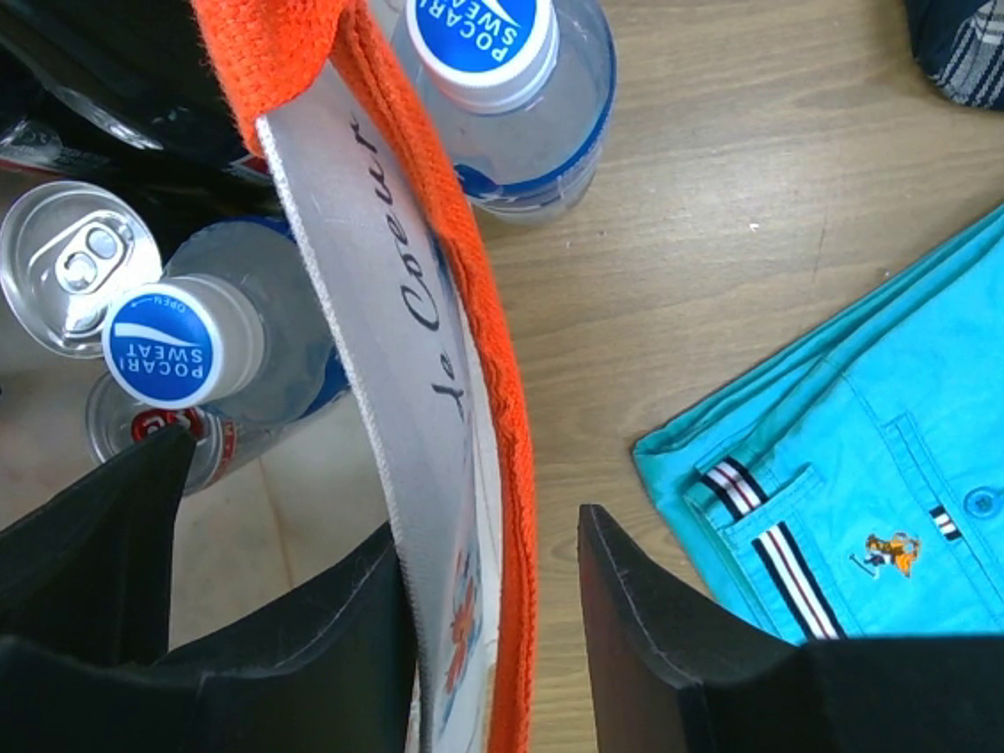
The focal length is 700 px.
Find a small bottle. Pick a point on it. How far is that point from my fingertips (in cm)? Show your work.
Where the fingertips would meet: pixel (500, 522), depth ≈ 14.9 cm
Small bottle: pixel (226, 338), depth ≈ 15.9 cm
Forward = object depth - fingertip depth = 15.9 - 14.9 = 1.0 cm
Right of the fingertips ≈ -6.3 cm
Down from the fingertips ≈ -4.1 cm
Straight-line distance = √(forward² + right² + down²) = √(1.0² + (-6.3)² + (-4.1)²) = 7.6 cm
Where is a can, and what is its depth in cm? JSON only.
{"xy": [75, 247], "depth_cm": 21.4}
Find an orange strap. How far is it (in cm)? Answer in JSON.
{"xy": [269, 45], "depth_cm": 9.8}
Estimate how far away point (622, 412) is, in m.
0.365
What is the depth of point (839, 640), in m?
0.035
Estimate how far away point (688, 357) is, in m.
0.357
